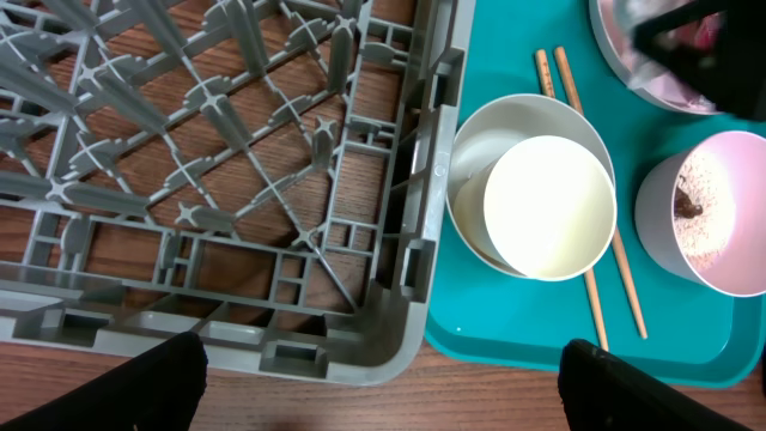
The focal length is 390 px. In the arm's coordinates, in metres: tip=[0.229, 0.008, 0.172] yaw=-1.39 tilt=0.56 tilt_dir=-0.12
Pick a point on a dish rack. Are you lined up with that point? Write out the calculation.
Dish rack: pixel (76, 309)
Spot straight below the gripper: (337, 285)
Gap right in the image ≈ -0.122 m
Gap up in the image ≈ -0.003 m
Image right, in the arm's axes = (cos(yaw), sin(yaw)) = (cos(-1.39), sin(-1.39)) = (0.180, -0.984)
Image up, in the arm's axes = (-sin(yaw), cos(yaw)) = (0.984, 0.180)
Move = gap right · image right + gap up · image up = -0.122 · (0.180, -0.984) + (-0.003) · (0.984, 0.180) = (-0.025, 0.120) m
Target = tip + move = (0.229, 0.008) + (-0.025, 0.120) = (0.204, 0.128) m
Length of the move = √((-0.025)² + 0.120²) = 0.123 m
Lined up (within 0.02 m)? 0.123 ≥ 0.02, so no
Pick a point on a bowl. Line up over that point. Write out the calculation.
Bowl: pixel (735, 275)
Spot straight below the gripper: (337, 285)
Gap right in the image ≈ 0.305 m
Gap up in the image ≈ 0.005 m
Image right, in the arm's axes = (cos(yaw), sin(yaw)) = (cos(-1.39), sin(-1.39)) = (0.180, -0.984)
Image up, in the arm's axes = (-sin(yaw), cos(yaw)) = (0.984, 0.180)
Move = gap right · image right + gap up · image up = 0.305 · (0.180, -0.984) + 0.005 · (0.984, 0.180) = (0.060, -0.299) m
Target = tip + move = (0.229, 0.008) + (0.060, -0.299) = (0.289, -0.291) m
Length of the move = √(0.060² + (-0.299)²) = 0.305 m
Lined up before the move (within 0.02 m)? 0.305 ≥ 0.02, so no
